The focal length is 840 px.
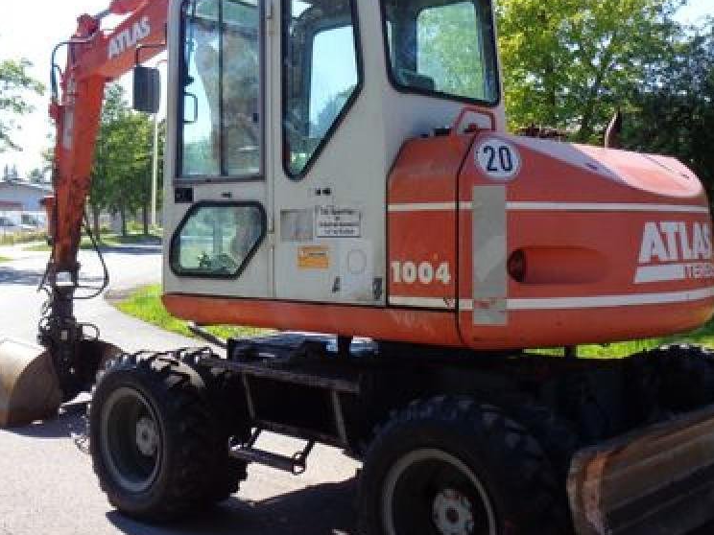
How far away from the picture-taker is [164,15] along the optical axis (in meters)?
6.17

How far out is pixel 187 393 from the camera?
5.22 meters

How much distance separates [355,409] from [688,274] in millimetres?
1926

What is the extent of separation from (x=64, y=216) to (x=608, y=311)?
528cm

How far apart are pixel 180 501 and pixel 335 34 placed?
2.91 meters

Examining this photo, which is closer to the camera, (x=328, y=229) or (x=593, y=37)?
(x=328, y=229)

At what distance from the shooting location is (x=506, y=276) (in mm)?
3821

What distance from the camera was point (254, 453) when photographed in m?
4.94

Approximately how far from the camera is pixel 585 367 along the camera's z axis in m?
4.74

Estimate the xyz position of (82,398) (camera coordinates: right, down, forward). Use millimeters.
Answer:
(-2901, 1385, 8951)

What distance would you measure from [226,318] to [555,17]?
15.4 metres

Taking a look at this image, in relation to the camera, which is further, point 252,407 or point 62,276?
point 62,276

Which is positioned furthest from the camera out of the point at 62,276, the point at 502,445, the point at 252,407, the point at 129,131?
the point at 129,131

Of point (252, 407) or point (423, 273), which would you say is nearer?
point (423, 273)

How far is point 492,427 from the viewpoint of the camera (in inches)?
143

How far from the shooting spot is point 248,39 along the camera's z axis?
499 cm

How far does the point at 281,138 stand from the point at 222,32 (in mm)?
900

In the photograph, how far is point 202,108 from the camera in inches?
207

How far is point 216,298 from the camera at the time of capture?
5.17m

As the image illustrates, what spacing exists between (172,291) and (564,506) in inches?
115

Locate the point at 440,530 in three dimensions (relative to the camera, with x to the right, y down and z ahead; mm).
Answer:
(408, 1279, 4050)

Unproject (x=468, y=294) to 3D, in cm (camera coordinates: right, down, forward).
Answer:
(52, 13, 392)

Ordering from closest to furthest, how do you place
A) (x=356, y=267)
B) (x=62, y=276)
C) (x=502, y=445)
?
(x=502, y=445)
(x=356, y=267)
(x=62, y=276)
